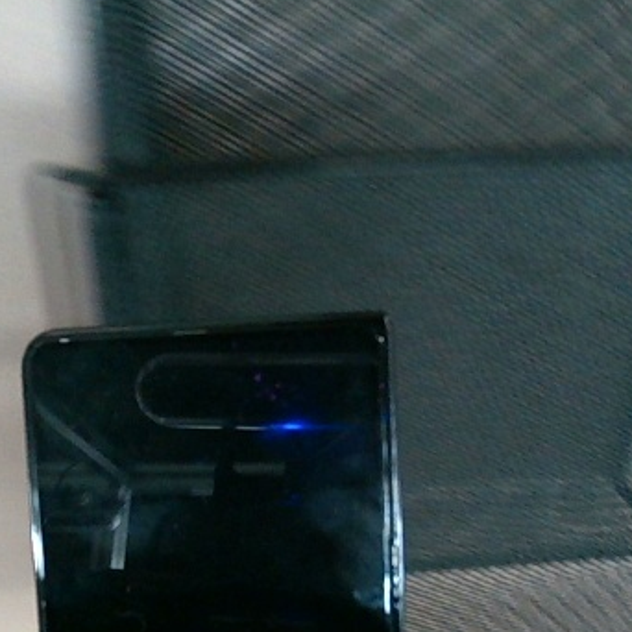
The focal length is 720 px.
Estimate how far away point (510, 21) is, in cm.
28.7
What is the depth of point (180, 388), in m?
0.131
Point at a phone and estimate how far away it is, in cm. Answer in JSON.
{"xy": [213, 464], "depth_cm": 13.3}
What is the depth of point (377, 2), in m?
0.279
